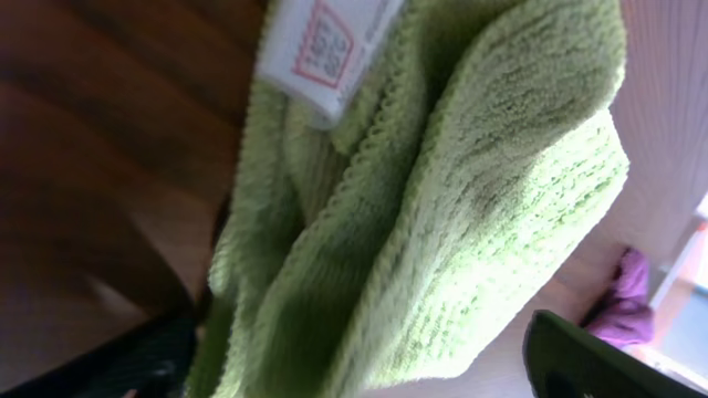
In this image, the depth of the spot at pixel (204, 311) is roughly 9.9 cm.
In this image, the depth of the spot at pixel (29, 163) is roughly 6.3 cm.
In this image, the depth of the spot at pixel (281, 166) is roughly 7.8 cm.
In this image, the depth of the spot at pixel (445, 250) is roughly 11.0 cm.
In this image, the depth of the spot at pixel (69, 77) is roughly 6.2 cm.
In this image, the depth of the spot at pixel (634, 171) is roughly 31.8 cm.
